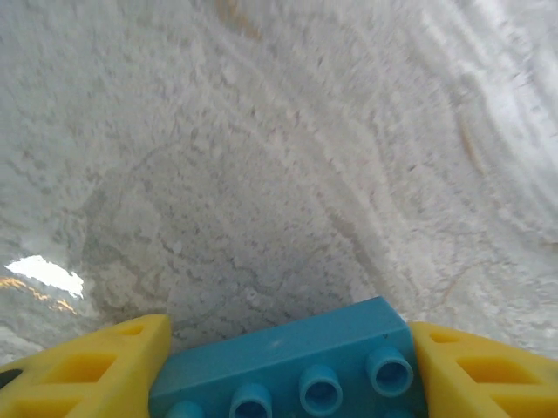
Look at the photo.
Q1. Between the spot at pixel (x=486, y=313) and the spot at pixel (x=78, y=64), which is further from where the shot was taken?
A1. The spot at pixel (x=486, y=313)

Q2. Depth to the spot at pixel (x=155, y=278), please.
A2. 3.9 inches

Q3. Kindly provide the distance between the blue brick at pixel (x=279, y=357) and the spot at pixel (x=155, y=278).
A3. 1.8 inches

